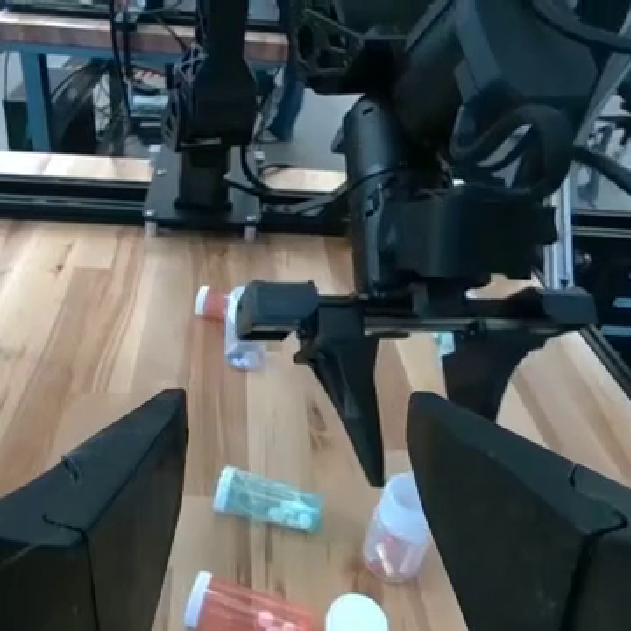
Q1. Relative to my gripper, is the pink-red bottle seen at column 235, row 605 on the left or the right?
A1. left

Q2. sideways and vertical correction to aim the gripper at the round white cap seen at column 204, row 579? I need it in inches. Round it. Just the number. Positive means left and up.
A2. 2, -7

Q3. I need the approach-axis distance from the fingertips to the pink-red bottle seen at column 235, row 605. I need it in inches. Round it. Just the number.
A3. 5

Q4. how far ahead along the gripper direction is the round white cap seen at column 204, row 579
I need it in inches. Round it. Just the number.
A4. 5

